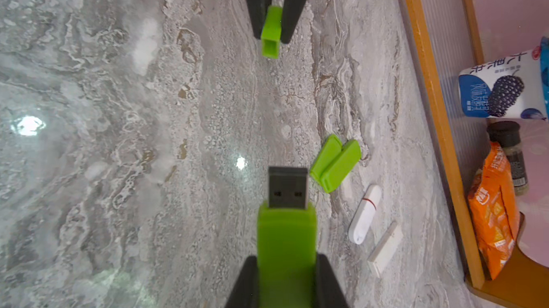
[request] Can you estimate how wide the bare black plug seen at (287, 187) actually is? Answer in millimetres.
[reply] 12 millimetres.
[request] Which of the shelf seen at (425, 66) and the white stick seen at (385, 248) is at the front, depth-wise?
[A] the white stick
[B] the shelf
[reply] [A] the white stick
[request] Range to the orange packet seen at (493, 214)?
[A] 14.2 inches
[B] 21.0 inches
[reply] [A] 14.2 inches
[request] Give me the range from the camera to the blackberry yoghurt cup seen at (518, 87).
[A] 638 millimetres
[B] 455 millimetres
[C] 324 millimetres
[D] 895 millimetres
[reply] [C] 324 millimetres
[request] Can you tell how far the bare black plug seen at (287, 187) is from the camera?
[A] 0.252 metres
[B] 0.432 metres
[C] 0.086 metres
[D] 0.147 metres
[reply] [C] 0.086 metres
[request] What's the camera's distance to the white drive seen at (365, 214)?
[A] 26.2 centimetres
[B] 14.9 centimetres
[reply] [A] 26.2 centimetres
